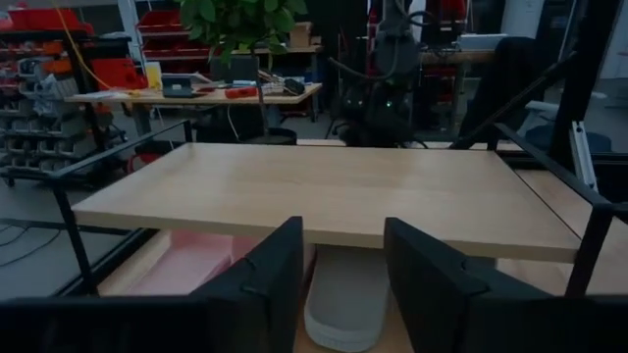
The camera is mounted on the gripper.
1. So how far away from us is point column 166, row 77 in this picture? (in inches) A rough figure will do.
87 inches
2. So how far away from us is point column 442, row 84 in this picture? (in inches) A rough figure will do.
135 inches
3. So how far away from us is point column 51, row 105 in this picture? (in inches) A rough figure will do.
102 inches
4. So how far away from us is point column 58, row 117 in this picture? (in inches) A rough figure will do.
104 inches
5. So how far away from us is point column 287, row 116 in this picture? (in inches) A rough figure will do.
166 inches
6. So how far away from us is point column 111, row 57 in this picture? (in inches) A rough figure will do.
111 inches
